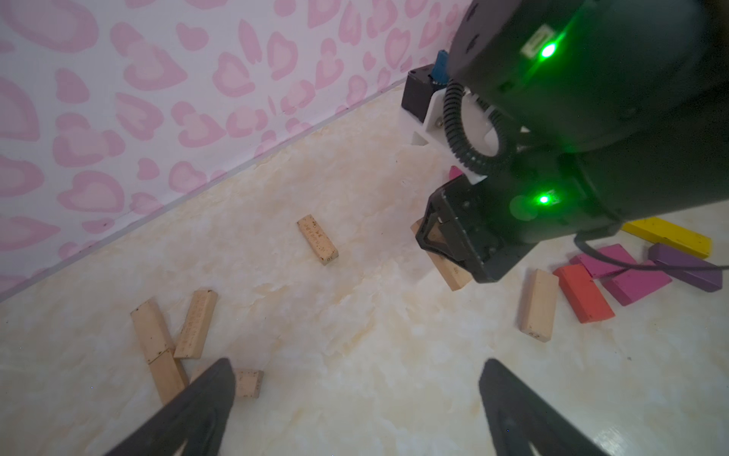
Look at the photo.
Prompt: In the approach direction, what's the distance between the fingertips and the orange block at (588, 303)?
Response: Roughly 16 centimeters ahead of the tips.

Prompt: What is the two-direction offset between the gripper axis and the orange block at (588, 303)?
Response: To center the orange block at (588, 303) on the tool axis, the gripper moves 26 centimeters to the right and 11 centimeters down.

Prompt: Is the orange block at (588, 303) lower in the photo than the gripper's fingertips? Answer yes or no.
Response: No.

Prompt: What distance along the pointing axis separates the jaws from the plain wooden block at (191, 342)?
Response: Close to 15 centimeters.

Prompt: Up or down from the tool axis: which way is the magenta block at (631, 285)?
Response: For pointing at the magenta block at (631, 285), the required vertical shift in the gripper's frame is down.

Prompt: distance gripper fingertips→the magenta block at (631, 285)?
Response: 37 centimeters.

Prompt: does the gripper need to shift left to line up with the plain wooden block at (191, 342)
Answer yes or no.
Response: Yes

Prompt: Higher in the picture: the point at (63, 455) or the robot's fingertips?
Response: In the picture, the robot's fingertips appear higher than the point at (63, 455).

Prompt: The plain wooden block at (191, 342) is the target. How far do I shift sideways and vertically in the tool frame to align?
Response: Move 20 centimeters to the left and 16 centimeters down.

